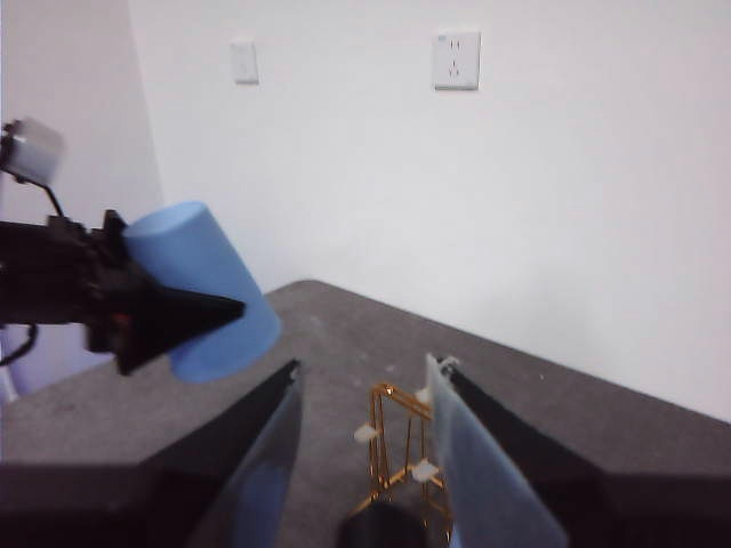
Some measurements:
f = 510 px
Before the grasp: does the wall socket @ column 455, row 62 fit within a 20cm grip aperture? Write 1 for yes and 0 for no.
1
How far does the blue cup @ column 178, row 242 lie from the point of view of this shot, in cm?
35.5cm
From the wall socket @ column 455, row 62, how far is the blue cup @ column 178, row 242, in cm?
62.6cm
